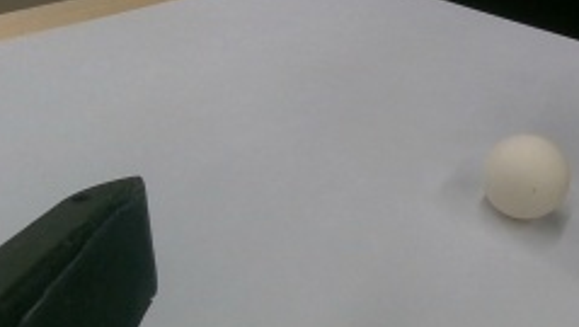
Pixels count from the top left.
* **far object the spot at (221, 8) vs the ball near (524, 173):** spot at (221, 8)
* **depth separation the spot at (541, 175) to the spot at (277, 134) (cm):** 7.9
* **deeper object, the spot at (413, 115) vs the spot at (258, 272):** spot at (413, 115)
* **depth order the spot at (253, 85) vs the spot at (141, 241) - farther:** spot at (253, 85)
* **spatial distance the ball near (524, 173) to the spot at (277, 134) (cm):** 13.7
